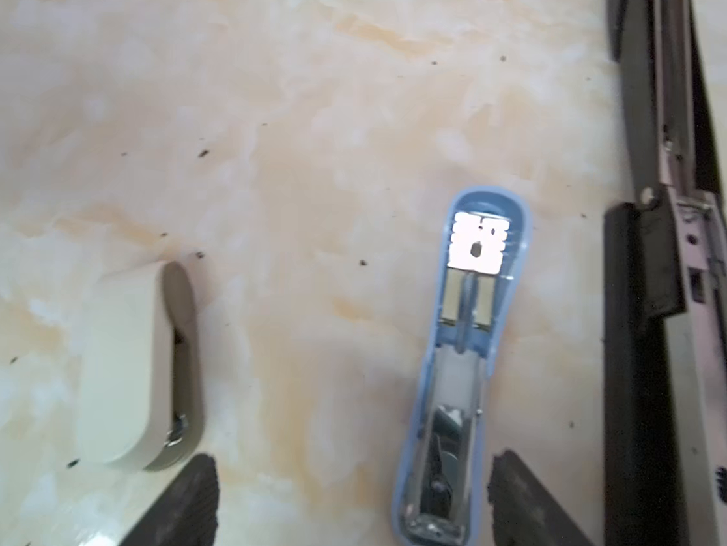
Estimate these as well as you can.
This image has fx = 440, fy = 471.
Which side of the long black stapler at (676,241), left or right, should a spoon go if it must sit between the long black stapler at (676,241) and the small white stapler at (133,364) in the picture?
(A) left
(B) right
A
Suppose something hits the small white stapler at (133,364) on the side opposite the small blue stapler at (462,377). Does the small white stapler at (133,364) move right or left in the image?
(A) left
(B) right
B
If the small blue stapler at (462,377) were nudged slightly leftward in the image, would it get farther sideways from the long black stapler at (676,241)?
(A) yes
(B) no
A
